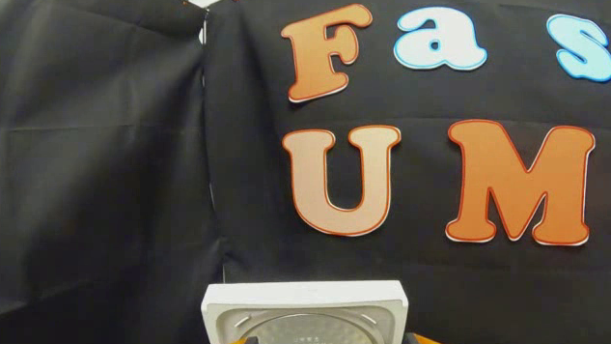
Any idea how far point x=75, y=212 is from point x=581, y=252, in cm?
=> 114.3 cm
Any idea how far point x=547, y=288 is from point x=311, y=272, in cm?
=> 63.6 cm
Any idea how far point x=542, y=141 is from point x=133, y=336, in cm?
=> 115.3 cm
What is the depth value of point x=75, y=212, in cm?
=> 54.4 cm
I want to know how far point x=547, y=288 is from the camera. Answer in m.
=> 0.492 m
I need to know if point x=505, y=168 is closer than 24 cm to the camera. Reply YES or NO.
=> NO
